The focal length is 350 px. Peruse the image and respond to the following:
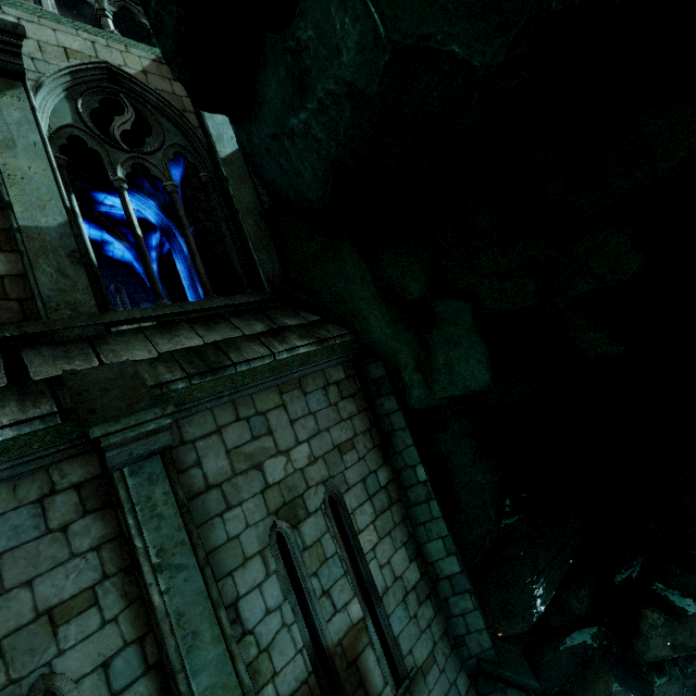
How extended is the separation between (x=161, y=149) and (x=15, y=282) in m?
3.49

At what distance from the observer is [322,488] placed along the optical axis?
5293mm

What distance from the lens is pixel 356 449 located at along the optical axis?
5.91m

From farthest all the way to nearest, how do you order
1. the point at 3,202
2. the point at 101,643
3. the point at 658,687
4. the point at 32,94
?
the point at 658,687
the point at 32,94
the point at 3,202
the point at 101,643

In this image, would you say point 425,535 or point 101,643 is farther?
point 425,535

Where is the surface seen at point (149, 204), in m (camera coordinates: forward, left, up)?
(8.67, 4.95, 3.56)

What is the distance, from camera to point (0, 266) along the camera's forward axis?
447cm

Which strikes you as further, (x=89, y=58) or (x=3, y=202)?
(x=89, y=58)

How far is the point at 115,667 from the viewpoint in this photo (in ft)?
11.0

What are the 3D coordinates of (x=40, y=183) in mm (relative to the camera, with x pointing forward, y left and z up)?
(4664, 4117, 2208)

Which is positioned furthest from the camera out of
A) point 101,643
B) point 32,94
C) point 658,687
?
point 658,687

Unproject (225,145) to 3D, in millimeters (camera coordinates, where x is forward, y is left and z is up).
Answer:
(6867, 2414, 4002)

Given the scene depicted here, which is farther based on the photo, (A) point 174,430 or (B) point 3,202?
(B) point 3,202

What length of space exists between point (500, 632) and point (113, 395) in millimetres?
10971

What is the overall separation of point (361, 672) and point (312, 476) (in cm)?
270

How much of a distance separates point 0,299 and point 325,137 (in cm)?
450

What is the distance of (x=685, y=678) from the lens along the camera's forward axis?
10.0 m

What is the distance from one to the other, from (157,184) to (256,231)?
4032 millimetres

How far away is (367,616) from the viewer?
5.13m

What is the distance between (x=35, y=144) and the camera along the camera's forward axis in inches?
187

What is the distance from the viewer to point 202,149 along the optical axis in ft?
22.5

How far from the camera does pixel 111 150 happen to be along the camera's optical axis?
582 cm

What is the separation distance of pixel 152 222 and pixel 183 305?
5434mm
